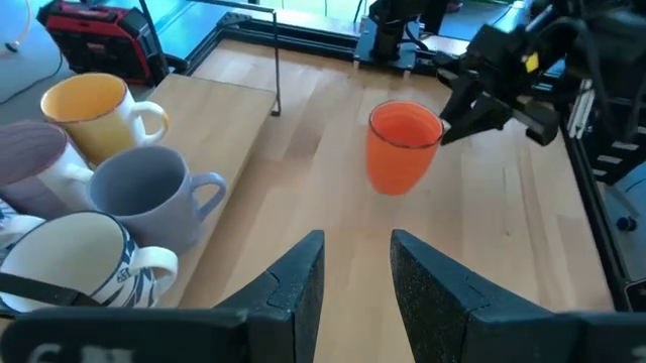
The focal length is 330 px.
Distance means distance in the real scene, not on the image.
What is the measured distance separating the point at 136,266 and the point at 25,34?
2.881 metres

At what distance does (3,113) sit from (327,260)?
2202mm

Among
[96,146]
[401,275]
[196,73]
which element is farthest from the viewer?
[196,73]

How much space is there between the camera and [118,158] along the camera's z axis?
0.319 meters

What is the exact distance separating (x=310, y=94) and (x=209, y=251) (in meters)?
0.353

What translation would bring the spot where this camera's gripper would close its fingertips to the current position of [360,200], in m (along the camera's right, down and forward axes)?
(0.041, 0.003, 0.371)

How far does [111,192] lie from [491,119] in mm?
429

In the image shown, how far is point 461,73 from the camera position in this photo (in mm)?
414

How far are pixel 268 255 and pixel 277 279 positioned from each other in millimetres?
361

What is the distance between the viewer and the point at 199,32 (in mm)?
702

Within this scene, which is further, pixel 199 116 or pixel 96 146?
pixel 199 116

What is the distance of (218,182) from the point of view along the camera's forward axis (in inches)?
13.23

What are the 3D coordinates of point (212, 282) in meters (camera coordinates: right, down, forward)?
(-0.137, 0.118, 0.392)

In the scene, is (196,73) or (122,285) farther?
(196,73)

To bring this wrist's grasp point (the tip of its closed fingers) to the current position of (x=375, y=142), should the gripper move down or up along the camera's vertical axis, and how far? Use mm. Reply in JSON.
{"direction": "up", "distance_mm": 67}

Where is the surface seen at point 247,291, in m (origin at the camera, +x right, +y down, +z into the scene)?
(-0.015, 0.021, 0.064)

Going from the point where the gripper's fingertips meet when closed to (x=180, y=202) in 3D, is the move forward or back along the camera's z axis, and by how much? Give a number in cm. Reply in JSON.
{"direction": "forward", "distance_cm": 19.5}

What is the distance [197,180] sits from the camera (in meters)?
0.325

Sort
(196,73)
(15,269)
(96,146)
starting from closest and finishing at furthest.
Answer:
(15,269) < (96,146) < (196,73)

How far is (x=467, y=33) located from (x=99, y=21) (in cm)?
248.4

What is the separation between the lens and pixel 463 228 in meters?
0.460

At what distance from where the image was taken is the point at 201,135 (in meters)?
0.479

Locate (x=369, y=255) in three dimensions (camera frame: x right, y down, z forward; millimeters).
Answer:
(57, 92, 426)

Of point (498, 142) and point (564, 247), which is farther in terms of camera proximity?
point (498, 142)

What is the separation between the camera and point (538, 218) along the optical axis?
479 mm

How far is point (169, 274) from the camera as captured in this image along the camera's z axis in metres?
0.286

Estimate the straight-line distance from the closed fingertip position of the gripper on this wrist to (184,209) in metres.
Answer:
0.252
